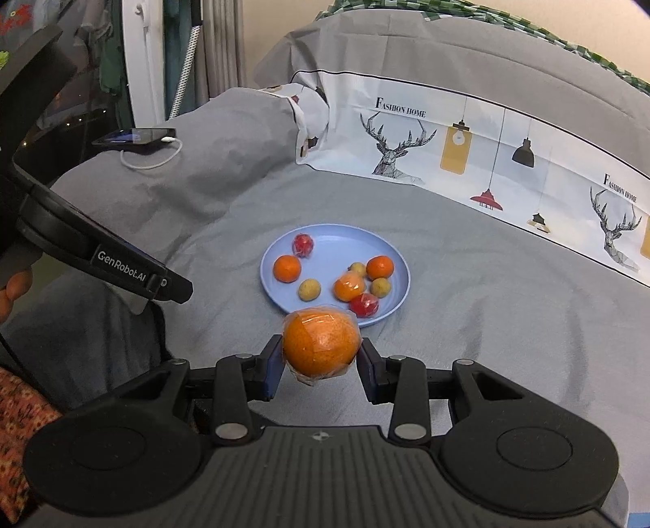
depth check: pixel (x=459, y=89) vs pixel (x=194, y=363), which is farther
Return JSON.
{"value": "pixel (x=459, y=89)"}
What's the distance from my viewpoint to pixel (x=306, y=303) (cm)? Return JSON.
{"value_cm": 38.4}
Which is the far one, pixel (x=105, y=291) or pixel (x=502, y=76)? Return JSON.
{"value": "pixel (x=502, y=76)"}
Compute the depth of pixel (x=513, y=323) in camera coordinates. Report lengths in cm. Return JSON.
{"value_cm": 36.5}
